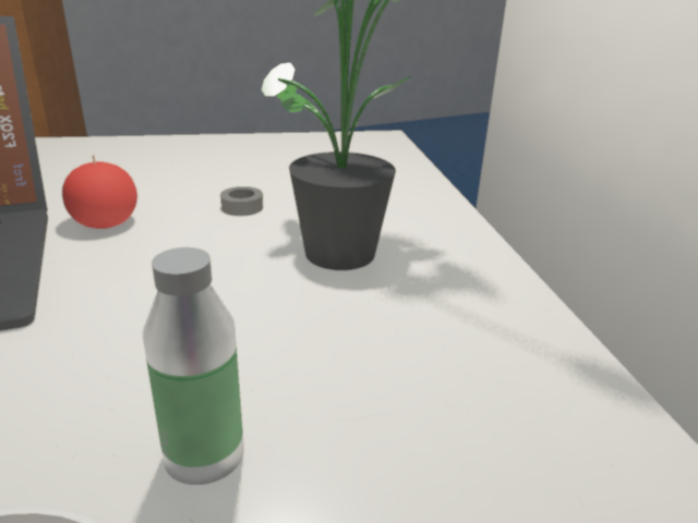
Please report the distance between the lens and the bottle at (193,369). Measure in millimeters.
308 millimetres
the depth at the spot at pixel (95,379)? Measure in millimeters.
428 millimetres
I want to know how far the spot at pixel (296,288) is from the camera. Measure in millimeters.
553 millimetres
If I'm looking through this camera, how far away is the spot at pixel (12,0)? Measure in millimeters.
1560 millimetres
The bottle at (193,369) from the spot at pixel (95,379), distance? Measure in millimeters.
163 millimetres
Depth to the spot at pixel (94,192), please. Measure in millimeters.
610 millimetres
For the spot at pixel (352,240) and the spot at pixel (372,135), which is farther from the camera?
The spot at pixel (372,135)
